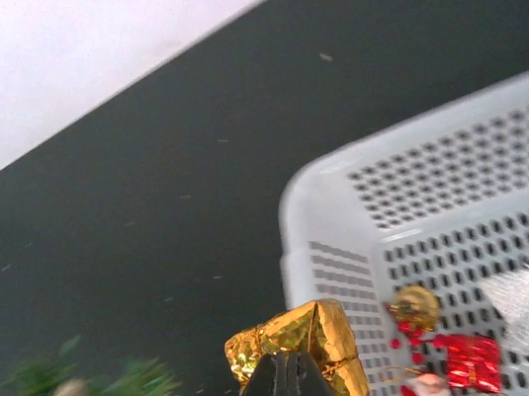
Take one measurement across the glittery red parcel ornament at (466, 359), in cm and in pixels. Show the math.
Actual span ≈ 3.3 cm
Endpoints: (466, 336), (466, 387)
Apparent span = 387 - 336 = 51 px
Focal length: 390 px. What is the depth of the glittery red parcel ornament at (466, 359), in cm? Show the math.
Distance = focal length * actual span / apparent span = 390 * 3.3 / 51 = 25.2 cm
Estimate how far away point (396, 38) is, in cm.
38.9
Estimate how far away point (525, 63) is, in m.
0.324
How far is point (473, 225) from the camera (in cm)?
30.5
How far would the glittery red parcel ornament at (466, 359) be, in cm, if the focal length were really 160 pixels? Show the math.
Distance = focal length * actual span / apparent span = 160 * 3.3 / 51 = 10.4 cm
